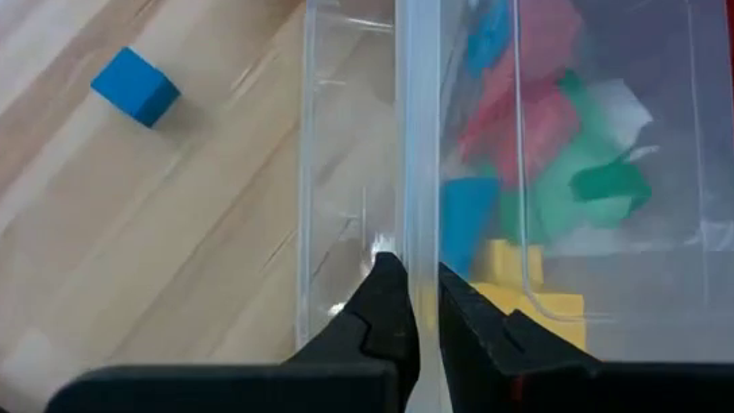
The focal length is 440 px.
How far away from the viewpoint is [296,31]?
0.289m

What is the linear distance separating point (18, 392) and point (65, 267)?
0.073m

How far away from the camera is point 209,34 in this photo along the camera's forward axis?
280 mm

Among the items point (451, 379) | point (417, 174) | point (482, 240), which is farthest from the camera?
point (482, 240)

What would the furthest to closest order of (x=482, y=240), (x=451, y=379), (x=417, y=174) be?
1. (x=482, y=240)
2. (x=417, y=174)
3. (x=451, y=379)

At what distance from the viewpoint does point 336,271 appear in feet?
0.928

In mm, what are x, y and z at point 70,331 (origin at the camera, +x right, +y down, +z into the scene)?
(-174, 73, 259)

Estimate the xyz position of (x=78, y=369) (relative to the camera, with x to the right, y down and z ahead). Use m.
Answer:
(-0.169, 0.095, 0.258)

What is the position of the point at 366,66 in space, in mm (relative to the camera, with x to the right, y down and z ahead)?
(0, -95, 294)

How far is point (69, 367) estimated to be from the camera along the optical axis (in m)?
0.258

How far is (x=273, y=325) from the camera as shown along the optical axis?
0.903 ft

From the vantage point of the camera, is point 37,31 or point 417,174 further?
point 37,31

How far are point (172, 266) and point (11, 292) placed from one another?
0.293ft

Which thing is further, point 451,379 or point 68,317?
point 68,317

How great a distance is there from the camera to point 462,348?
71 mm

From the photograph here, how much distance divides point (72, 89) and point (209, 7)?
99 mm

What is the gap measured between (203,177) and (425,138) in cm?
20.9

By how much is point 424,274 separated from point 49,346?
26.5 cm

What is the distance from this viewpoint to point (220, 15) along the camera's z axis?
0.282 meters

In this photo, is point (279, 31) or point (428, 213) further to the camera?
point (279, 31)

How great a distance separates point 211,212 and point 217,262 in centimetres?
3.1

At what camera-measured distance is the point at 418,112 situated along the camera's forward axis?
0.336 ft

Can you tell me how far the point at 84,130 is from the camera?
267mm
